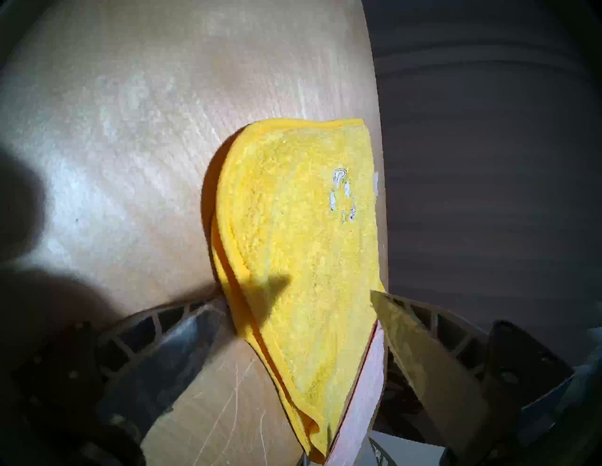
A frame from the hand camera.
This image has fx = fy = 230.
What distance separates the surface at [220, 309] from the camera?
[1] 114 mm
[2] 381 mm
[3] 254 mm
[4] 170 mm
1

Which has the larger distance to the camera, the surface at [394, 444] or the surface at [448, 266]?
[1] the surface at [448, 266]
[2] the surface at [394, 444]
1

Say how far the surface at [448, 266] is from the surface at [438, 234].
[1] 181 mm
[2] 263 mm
1

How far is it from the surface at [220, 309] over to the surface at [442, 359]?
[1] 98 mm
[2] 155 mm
1

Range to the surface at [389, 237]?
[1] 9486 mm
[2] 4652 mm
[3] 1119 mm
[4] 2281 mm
3

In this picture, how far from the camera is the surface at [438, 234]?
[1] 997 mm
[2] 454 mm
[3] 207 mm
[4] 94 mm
1

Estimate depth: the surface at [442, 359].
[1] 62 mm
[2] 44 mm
1

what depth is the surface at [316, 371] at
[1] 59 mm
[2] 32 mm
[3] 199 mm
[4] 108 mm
3

